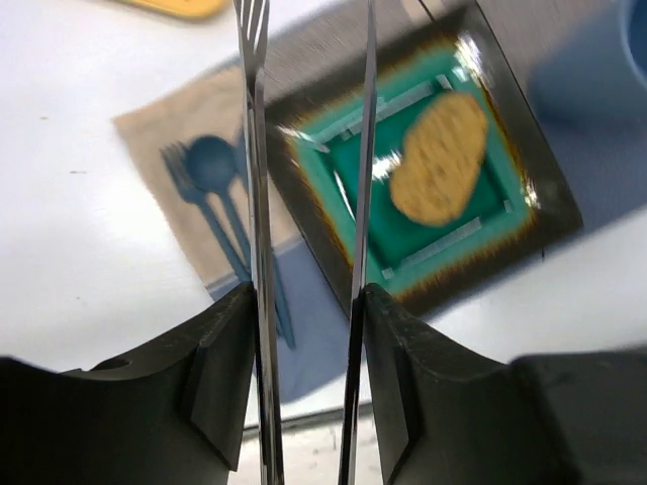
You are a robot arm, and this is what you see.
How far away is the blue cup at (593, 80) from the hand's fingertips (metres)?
0.229

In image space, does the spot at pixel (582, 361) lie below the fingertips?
yes

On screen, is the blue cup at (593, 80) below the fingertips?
no

